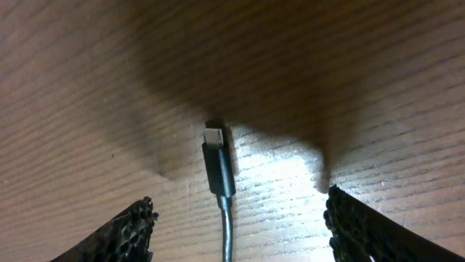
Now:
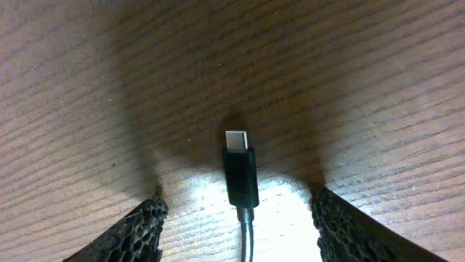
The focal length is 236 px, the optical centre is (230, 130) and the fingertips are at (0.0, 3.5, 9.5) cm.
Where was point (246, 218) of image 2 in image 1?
[224, 205]
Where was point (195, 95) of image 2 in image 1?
[176, 97]
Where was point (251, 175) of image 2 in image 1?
[226, 168]
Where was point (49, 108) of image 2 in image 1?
[57, 107]
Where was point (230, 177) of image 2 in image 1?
[209, 169]
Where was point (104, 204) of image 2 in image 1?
[107, 188]
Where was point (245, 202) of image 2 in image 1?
[222, 191]
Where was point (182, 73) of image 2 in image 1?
[164, 77]
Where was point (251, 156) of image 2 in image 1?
[223, 153]
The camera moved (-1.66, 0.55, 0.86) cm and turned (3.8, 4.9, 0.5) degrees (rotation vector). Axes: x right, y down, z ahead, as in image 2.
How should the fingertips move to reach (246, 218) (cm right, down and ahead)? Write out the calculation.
In image 1: (224, 205)
Lens distortion: small
Corrected for the turn = (224, 205) rotated by (-3.8, -4.9, -0.5) degrees = (204, 223)
Parallax in x = 204 - 246 = -42 px
Pixels from centre = 204 - 230 = -26 px
Depth = (focal length × move right - pixels from centre × move ahead) / parallax = (236 × (-1.66) - (-26) × 0.86) / (-42) = (-391.76 - (-22.36)) / (-42) = -369.4 / (-42) = 8.8 cm
Right of the camera = (x - centre x) × depth / focal length = (246 - 230) × 8.8 / 236 = 0.6 cm
Down from the camera = (y - centre y) × depth / focal length = (218 - 130) × 8.8 / 236 = 3.3 cm
From the fingertips = (right, down, depth) - fingertips = (0.6, 3.3, 8.8) - (0.0, 3.5, 9.5) = (0.6, -0.2, -0.7) cm
If I closed now, would that point be between the fingertips? yes
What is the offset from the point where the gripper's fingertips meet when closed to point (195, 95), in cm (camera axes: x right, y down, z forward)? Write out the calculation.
In image 1: (176, 97)
Lens distortion: small
Corrected for the turn = (176, 97) rotated by (-3.8, -4.9, -0.5) degrees = (155, 113)
Parallax in x = 155 - 195 = -40 px
Pixels from centre = 155 - 230 = -75 px
Depth = (focal length × move right - pixels from centre × move ahead) / parallax = (236 × (-1.66) - (-75) × 0.86) / (-40) = (-391.76 - (-64.5)) / (-40) = -327.26 / (-40) = 8.2 cm
Right of the camera = (x - centre x) × depth / focal length = (195 - 230) × 8.2 / 236 = -1.2 cm
Down from the camera = (y - centre y) × depth / focal length = (95 - 130) × 8.2 / 236 = -1.2 cm
From the fingertips = (right, down, depth) - fingertips = (-1.2, -1.2, 8.2) - (0.0, 3.5, 9.5) = (-1.2, -4.7, -1.3) cm
If I closed now, would that point be between the fingertips? no
